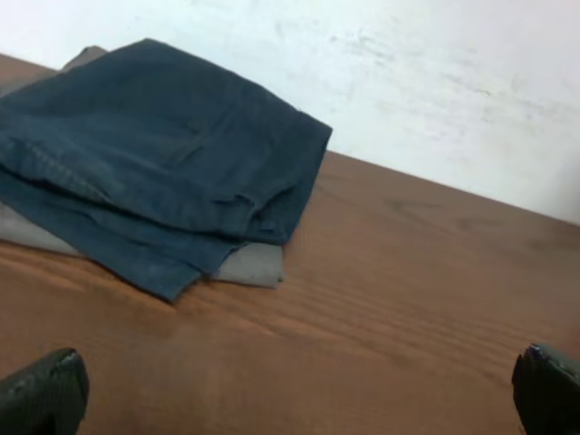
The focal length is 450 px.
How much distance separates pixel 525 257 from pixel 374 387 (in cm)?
32.1

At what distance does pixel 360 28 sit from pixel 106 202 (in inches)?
14.34

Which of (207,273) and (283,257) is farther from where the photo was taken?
(283,257)

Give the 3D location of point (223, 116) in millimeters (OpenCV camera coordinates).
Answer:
(-69, -105, 468)

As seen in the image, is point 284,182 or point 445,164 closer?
point 284,182

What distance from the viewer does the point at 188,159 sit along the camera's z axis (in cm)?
41.2

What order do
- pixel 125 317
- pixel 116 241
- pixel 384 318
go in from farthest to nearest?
1. pixel 384 318
2. pixel 116 241
3. pixel 125 317

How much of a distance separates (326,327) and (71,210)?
0.205 metres

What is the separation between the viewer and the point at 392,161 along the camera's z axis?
622mm

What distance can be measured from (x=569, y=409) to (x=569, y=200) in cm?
67.6

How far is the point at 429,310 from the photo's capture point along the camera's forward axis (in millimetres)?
398

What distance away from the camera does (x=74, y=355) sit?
94mm

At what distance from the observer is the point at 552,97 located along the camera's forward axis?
56.5 cm

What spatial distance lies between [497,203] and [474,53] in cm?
22.1

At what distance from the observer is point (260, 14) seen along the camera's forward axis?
52.8 centimetres

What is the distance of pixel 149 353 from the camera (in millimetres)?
282

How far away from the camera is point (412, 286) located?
0.418 m

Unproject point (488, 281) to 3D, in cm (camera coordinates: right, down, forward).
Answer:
(20.9, 6.7, 46.7)

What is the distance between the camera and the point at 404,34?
53.2 cm

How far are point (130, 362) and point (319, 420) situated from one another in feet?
0.393

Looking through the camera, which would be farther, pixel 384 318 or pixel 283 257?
pixel 283 257

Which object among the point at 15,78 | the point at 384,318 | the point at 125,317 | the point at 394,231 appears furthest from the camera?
the point at 15,78

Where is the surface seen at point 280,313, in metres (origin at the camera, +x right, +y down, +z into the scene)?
(-0.007, 0.072, 0.342)
